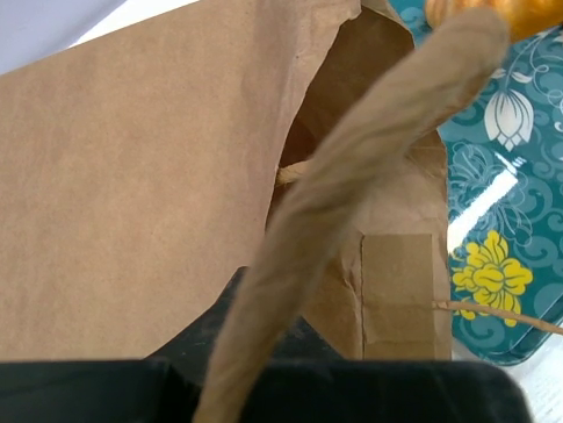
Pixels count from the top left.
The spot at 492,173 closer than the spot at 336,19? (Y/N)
N

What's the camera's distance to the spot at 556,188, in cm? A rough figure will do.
roughly 32 centimetres

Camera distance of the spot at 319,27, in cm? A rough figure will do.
roughly 14 centimetres

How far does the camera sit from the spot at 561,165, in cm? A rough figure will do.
roughly 32 centimetres

